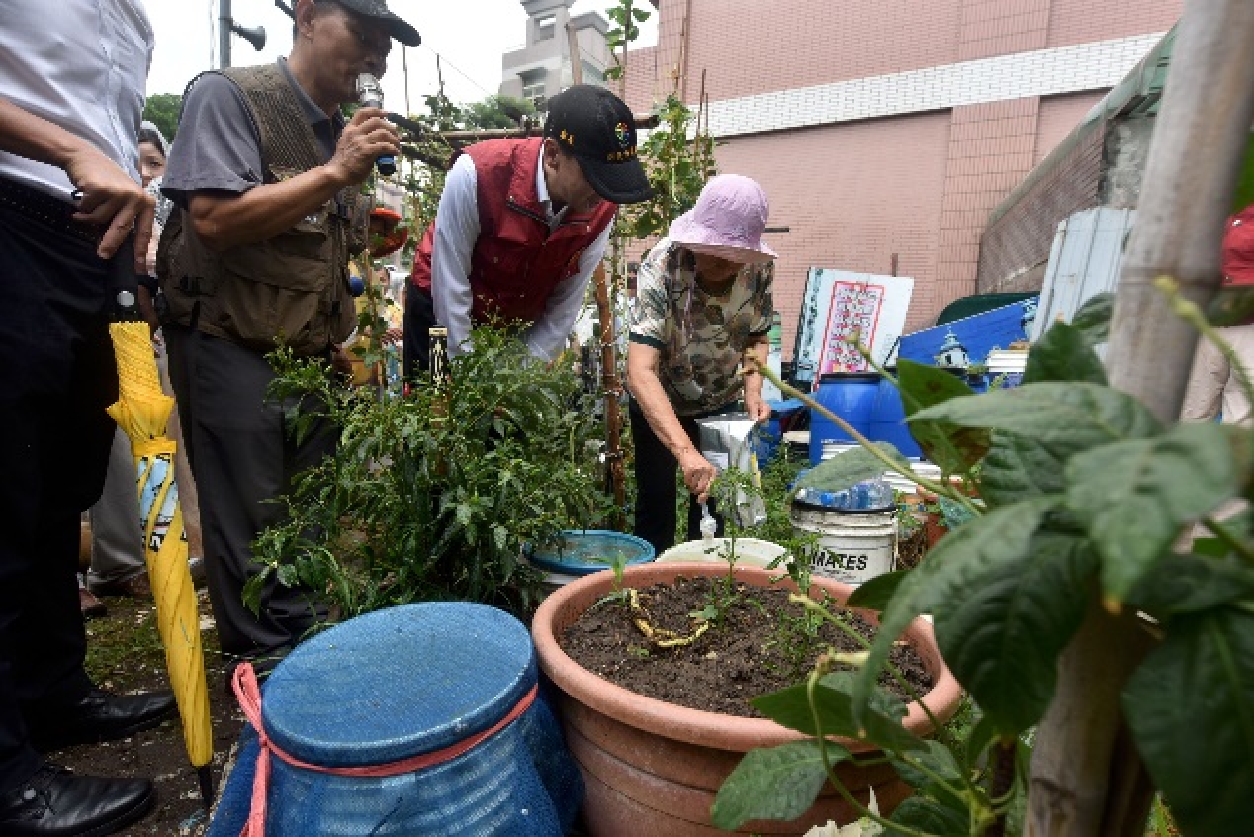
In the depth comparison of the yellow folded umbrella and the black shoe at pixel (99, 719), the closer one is the yellow folded umbrella.
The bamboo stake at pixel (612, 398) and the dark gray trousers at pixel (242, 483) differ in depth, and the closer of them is the dark gray trousers.
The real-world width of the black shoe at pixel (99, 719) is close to 0.4 ft.
